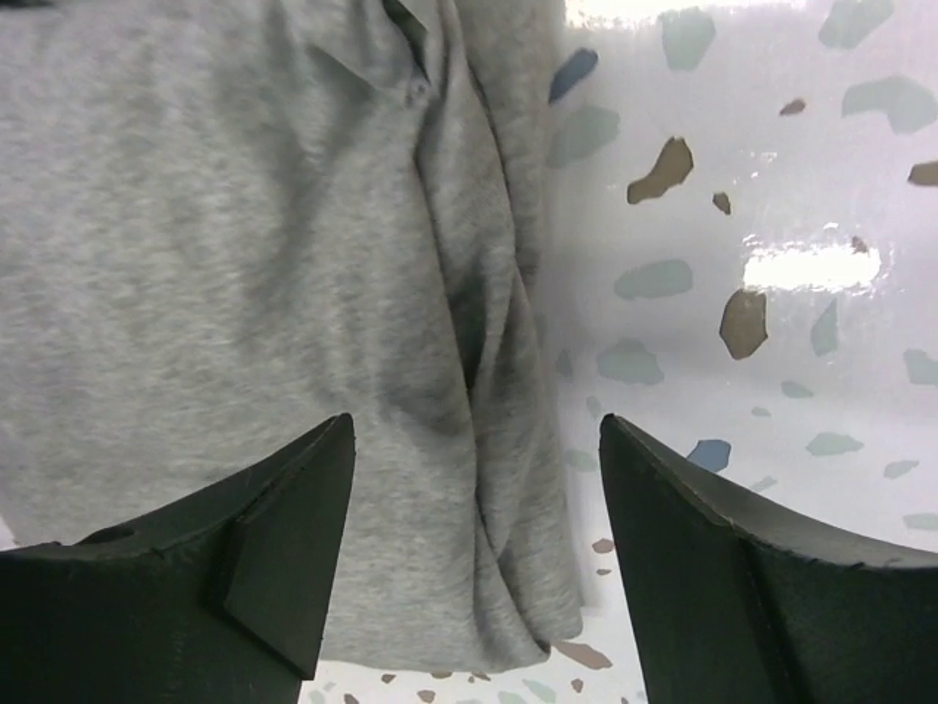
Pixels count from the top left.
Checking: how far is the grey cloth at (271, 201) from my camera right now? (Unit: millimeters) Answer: Approximately 139 millimetres.
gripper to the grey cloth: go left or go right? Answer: Left.
